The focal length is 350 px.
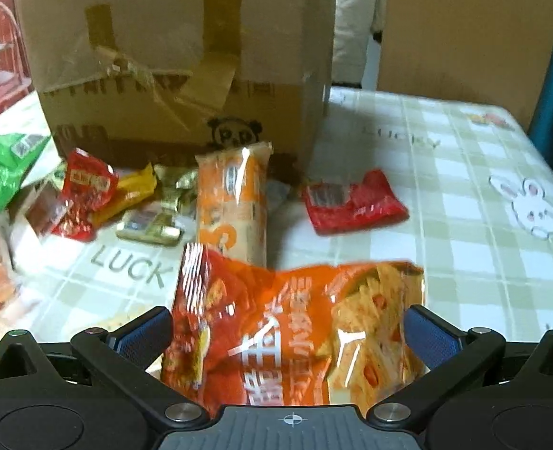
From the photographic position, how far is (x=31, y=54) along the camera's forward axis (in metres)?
0.268

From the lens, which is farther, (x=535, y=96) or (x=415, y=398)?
(x=535, y=96)

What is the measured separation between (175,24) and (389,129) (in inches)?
10.55

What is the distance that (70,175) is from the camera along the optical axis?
28.8cm

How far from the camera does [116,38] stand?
24.2 cm

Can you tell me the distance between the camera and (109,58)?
257mm

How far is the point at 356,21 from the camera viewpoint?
0.708 m

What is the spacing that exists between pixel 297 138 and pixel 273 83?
49mm

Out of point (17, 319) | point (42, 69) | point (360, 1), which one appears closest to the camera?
point (17, 319)

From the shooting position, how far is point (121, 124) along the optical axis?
11.99 inches

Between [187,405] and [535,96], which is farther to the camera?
[535,96]

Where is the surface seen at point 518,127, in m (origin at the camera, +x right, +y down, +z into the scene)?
(0.365, -0.149, 0.436)

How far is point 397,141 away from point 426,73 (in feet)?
0.994

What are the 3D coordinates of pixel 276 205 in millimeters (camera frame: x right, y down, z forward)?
(0, -16, 290)

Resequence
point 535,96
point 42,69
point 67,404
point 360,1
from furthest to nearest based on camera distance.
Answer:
point 360,1, point 535,96, point 42,69, point 67,404

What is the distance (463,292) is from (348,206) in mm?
114

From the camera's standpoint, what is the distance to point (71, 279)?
24.2 centimetres

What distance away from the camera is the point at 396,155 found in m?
0.349

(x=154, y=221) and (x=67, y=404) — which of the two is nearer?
(x=67, y=404)

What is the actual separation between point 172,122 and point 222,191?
4.30 inches

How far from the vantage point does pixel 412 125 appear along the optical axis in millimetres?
402

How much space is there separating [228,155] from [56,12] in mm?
219

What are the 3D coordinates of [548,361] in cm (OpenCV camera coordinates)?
(6.7, 3.4, 6.4)
